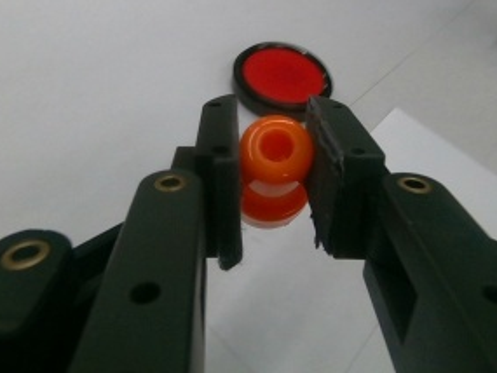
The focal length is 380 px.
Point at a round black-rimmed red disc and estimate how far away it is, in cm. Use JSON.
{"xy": [279, 74], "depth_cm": 25.4}
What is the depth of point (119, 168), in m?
0.203
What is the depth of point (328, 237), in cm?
9.0
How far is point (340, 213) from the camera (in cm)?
8.7
